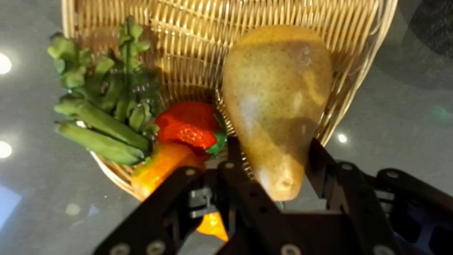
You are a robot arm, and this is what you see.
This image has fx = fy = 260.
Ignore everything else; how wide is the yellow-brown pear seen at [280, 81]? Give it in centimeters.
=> 6 centimeters
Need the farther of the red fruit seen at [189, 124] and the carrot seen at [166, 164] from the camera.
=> the red fruit
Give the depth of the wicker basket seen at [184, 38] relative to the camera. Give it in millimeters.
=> 176 millimeters
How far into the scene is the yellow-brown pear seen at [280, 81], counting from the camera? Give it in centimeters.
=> 13 centimeters
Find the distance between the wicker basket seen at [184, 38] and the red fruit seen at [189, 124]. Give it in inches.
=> 2 inches
